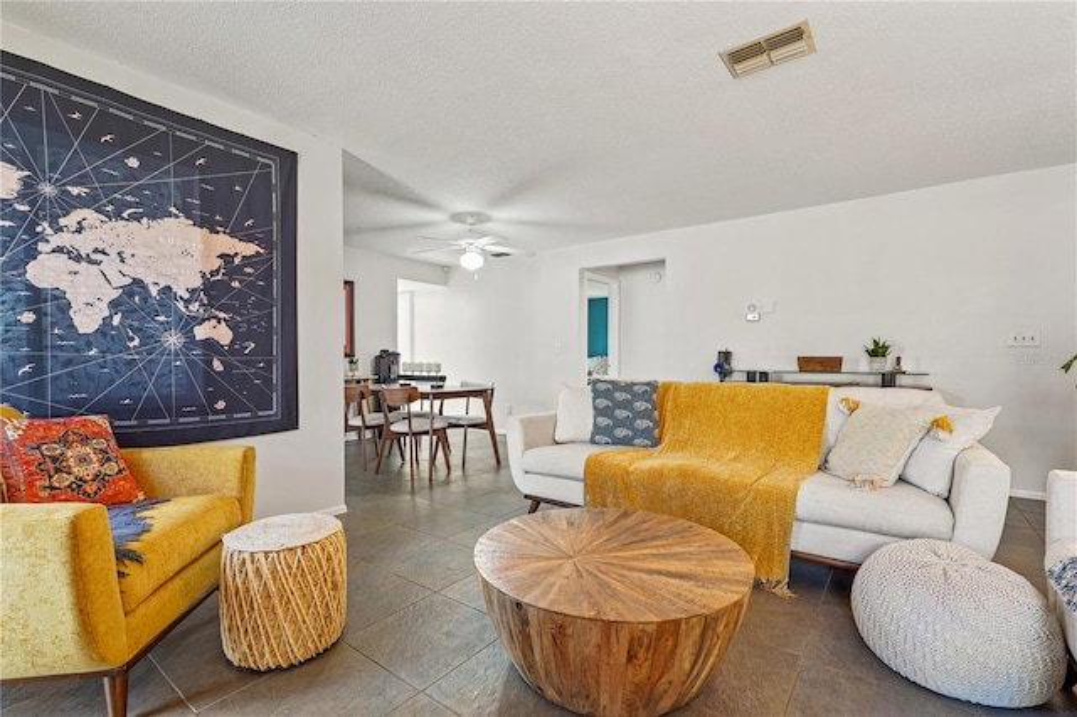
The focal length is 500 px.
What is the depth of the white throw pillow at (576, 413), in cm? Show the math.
Endpoints: (577, 385), (572, 443)
Physical span ~ 39.1 cm
Span in pixels = sqrt((577 - 572)**2 + (443 - 385)**2) = 58 px
Distance = focal length * physical span / span in pixels = 500 * 39.1 / 58 = 337.1 cm
